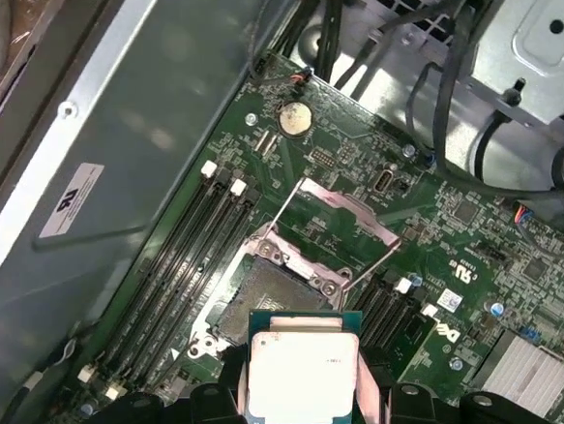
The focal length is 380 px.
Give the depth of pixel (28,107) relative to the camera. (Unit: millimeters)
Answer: Maybe 95 mm.
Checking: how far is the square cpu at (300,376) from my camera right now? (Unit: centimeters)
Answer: 14.6 cm from the camera.
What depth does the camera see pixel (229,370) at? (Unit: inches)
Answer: 4.9 in.
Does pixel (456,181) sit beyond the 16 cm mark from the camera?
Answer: Yes.
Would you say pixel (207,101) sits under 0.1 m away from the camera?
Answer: No.
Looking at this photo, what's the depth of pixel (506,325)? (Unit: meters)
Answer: It's 0.247 m away.
